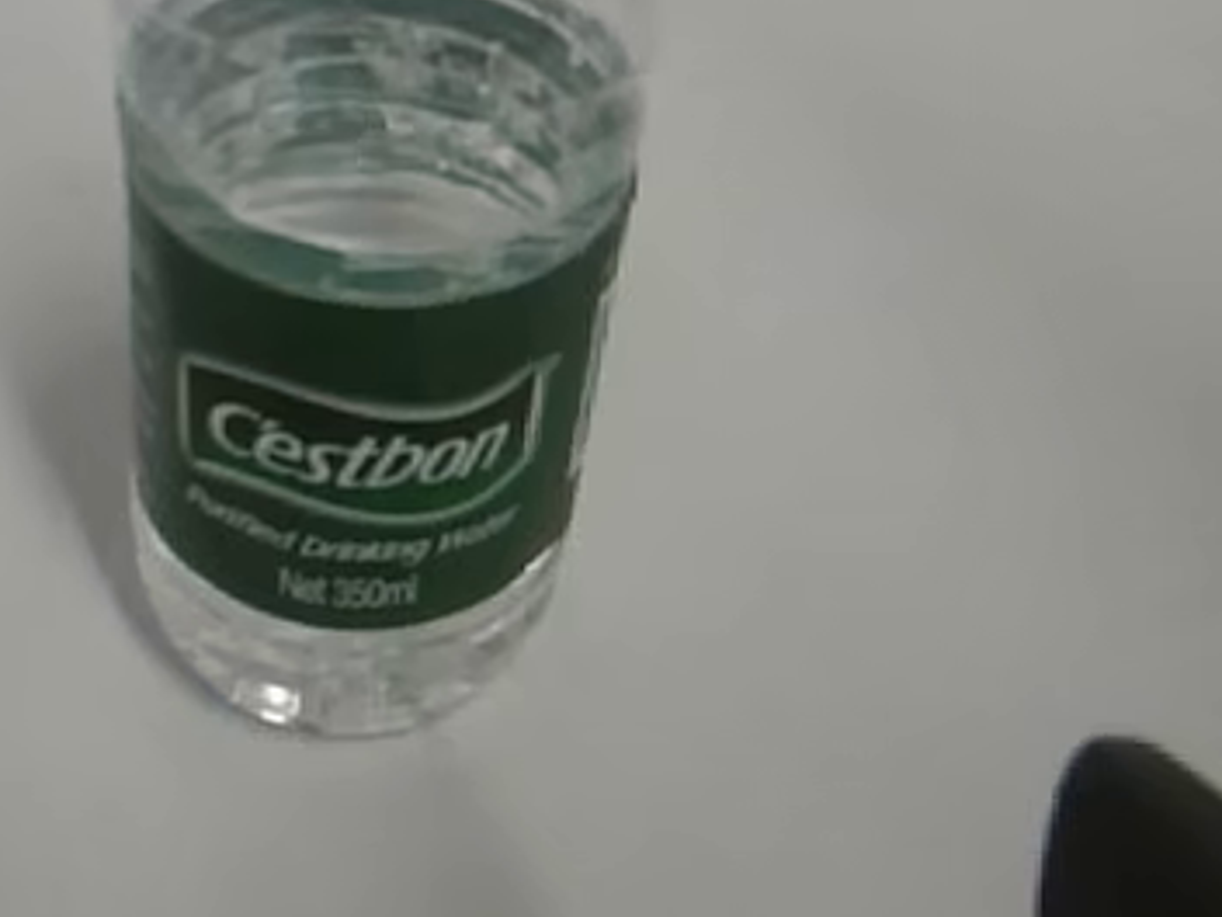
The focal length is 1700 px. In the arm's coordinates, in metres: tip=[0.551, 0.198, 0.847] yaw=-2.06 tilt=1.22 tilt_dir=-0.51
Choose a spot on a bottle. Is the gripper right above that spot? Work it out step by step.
Bottle: at (380, 36)
Where the gripper would land: below the image
Offset right in the image ≈ -0.014 m
Offset up in the image ≈ 0.097 m
Image right, in the arm's axes = (cos(yaw), sin(yaw)) = (cos(-2.06), sin(-2.06)) = (-0.470, -0.883)
Image up, in the arm's axes = (-sin(yaw), cos(yaw)) = (0.883, -0.470)
Move = offset right × image right + offset up × image up = -0.014 × (-0.470, -0.883) + 0.097 × (0.883, -0.470) = (0.092, -0.033) m
New position = tip + move = (0.551, 0.198) + (0.092, -0.033) = (0.643, 0.165) m
Distance to move = √(0.092² + (-0.033)²) = 0.098 m
Lined up (within 0.02 m)? 0.098 ≥ 0.02, so no
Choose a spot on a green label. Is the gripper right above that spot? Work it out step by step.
Green label: at (348, 463)
Where the gripper would land: below the image
Offset right in the image ≈ -0.015 m
Offset up in the image ≈ 0.064 m
Image right, in the arm's axes = (cos(yaw), sin(yaw)) = (cos(-2.06), sin(-2.06)) = (-0.470, -0.883)
Image up, in the arm's axes = (-sin(yaw), cos(yaw)) = (0.883, -0.470)
Move = offset right × image right + offset up × image up = -0.015 × (-0.470, -0.883) + 0.064 × (0.883, -0.470) = (0.064, -0.017) m
New position = tip + move = (0.551, 0.198) + (0.064, -0.017) = (0.615, 0.181) m
Distance to move = √(0.064² + (-0.017)²) = 0.066 m
Lined up (within 0.02 m)? 0.066 ≥ 0.02, so no
